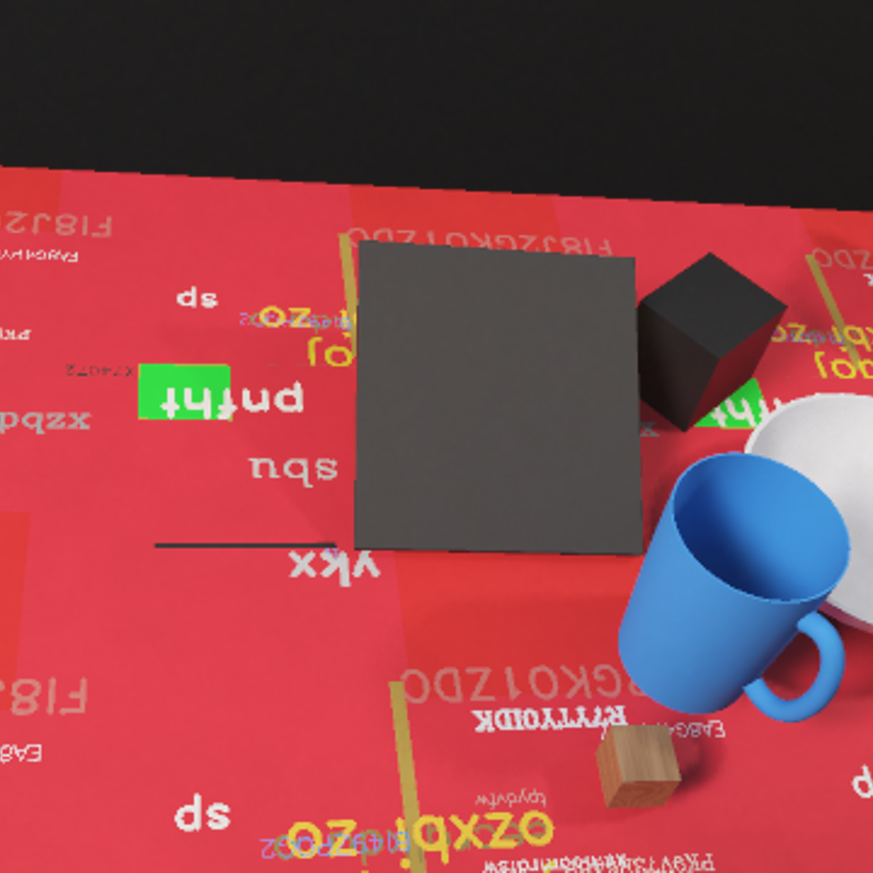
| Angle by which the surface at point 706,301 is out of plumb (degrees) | 90 |
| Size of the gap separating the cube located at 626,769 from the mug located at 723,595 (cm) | 2.4 |
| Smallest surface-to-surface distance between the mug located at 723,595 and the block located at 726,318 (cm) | 10.7 |
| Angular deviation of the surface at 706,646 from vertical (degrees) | 3 |
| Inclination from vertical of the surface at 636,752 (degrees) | 90 |
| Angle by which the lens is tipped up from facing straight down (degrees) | 42 |
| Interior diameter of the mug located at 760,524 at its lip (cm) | 7.7 |
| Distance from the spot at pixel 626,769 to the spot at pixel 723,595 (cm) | 8.8 |
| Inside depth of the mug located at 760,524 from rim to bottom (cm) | 9.7 |
